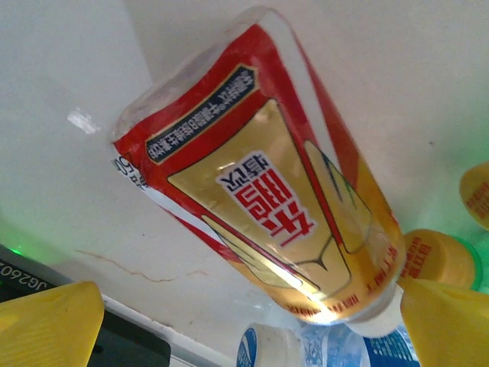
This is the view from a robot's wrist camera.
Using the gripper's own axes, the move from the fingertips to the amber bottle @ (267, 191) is 4 mm to the right, 37 mm up and 1 mm back.
